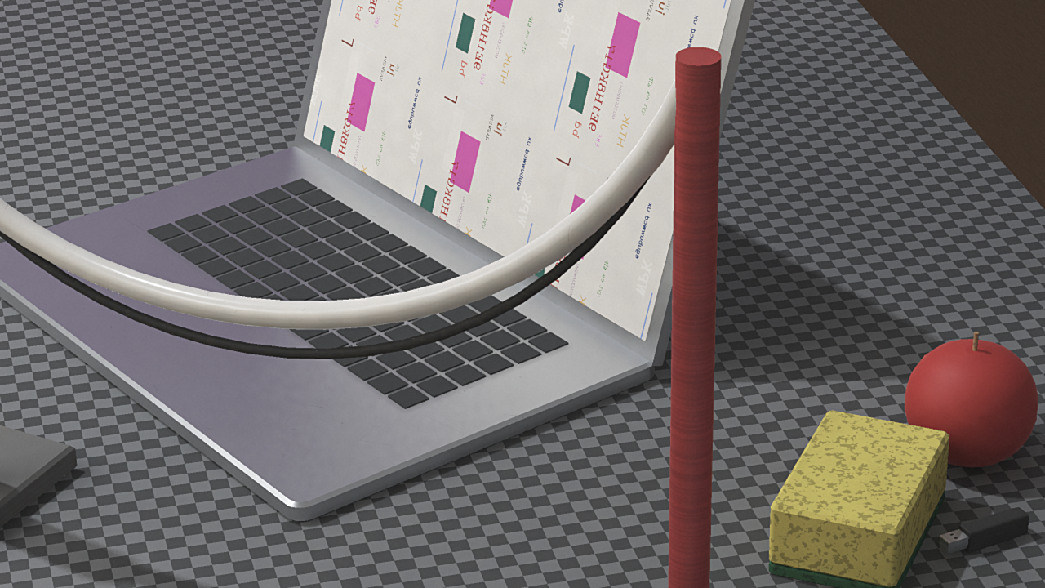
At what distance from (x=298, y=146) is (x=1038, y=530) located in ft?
1.917

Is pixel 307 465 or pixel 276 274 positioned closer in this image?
pixel 307 465

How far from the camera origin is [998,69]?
4.031 meters

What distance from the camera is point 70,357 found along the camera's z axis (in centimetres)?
162.3

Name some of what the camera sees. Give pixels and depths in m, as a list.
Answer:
- sponge (858, 502): 1.408 m
- laptop (397, 207): 1.752 m

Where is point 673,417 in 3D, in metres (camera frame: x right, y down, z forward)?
(0.064, 0.052, 1.232)

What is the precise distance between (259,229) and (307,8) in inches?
14.33

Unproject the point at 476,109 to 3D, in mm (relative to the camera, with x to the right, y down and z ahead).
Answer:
(-27, -107, 1692)

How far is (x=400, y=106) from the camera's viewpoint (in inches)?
68.74

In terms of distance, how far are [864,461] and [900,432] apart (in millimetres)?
34

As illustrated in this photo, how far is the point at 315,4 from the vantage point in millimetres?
2060

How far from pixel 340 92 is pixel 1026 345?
455 mm

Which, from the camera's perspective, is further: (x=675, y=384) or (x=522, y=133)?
(x=522, y=133)

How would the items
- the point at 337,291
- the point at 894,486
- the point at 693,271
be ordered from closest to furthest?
the point at 693,271 < the point at 894,486 < the point at 337,291

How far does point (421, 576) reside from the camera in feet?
4.686

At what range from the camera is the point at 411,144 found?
5.707 feet

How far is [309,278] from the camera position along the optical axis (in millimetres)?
1674

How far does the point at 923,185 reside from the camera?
179.6cm
